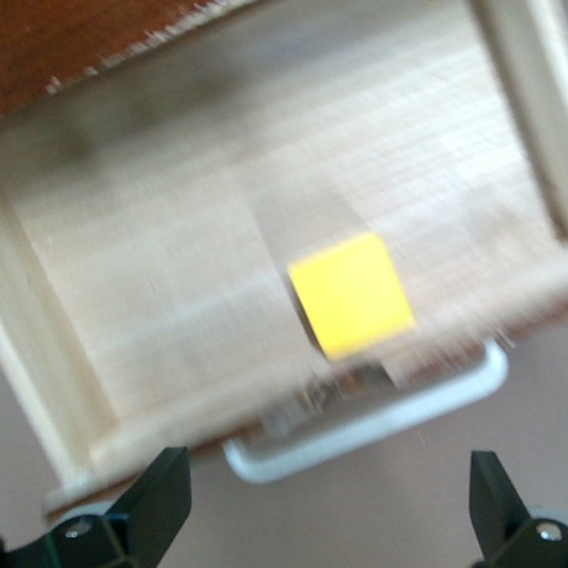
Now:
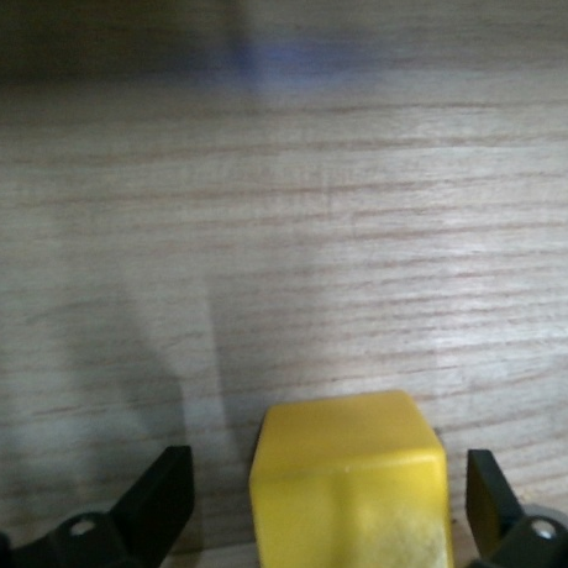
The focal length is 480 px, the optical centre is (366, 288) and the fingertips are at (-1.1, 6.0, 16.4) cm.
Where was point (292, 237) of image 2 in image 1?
[286, 169]
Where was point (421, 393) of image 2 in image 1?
[386, 236]
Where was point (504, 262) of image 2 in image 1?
[411, 148]
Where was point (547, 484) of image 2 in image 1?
[482, 273]
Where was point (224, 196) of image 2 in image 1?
[244, 158]
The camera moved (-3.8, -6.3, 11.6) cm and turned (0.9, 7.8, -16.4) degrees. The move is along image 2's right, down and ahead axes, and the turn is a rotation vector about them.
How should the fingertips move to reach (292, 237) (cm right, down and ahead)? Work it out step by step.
In image 1: (286, 169)
Lens distortion: small
Corrected for the turn = (286, 169) rotated by (-0.9, -7.8, 16.4) degrees = (256, 146)
Disparity in y = 146 - 237 = -91 px
Pixels from centre = 146 - 288 = -142 px
Depth = (focal length * move down - pixels from centre * move ahead) / disparity = (480 * (-6.3) - (-142) * 11.6) / (-91) = (-3024 - (-1647.2)) / (-91) = -1376.8 / (-91) = 15.1 cm
Right of the camera = (x - centre x) * depth / focal length = (292 - 366) * 15.1 / 480 = -2.3 cm
Down from the camera = (y - centre y) * depth / focal length = (237 - 288) * 15.1 / 480 = -1.6 cm
Offset = (right, down, depth) - fingertips = (-2.3, -1.6, 15.1) - (-1.1, 6.0, 16.4) = (-1.2, -7.6, -1.3) cm
Between the fingers? no
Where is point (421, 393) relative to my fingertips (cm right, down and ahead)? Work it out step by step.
In image 1: (386, 236)
Lens distortion: small
Corrected for the turn = (386, 236) rotated by (-0.9, -7.8, 16.4) degrees = (334, 242)
Disparity in y = 242 - 393 = -151 px
Pixels from centre = 242 - 288 = -46 px
Depth = (focal length * move down - pixels from centre * move ahead) / disparity = (480 * (-6.3) - (-46) * 11.6) / (-151) = (-3024 - (-533.6)) / (-151) = -2490.4 / (-151) = 16.5 cm
Right of the camera = (x - centre x) * depth / focal length = (421 - 366) * 16.5 / 480 = 1.9 cm
Down from the camera = (y - centre y) * depth / focal length = (393 - 288) * 16.5 / 480 = 3.6 cm
Offset = (right, down, depth) - fingertips = (1.9, 3.6, 16.5) - (-1.1, 6.0, 16.4) = (3.0, -2.4, 0.1) cm
Between the fingers? no
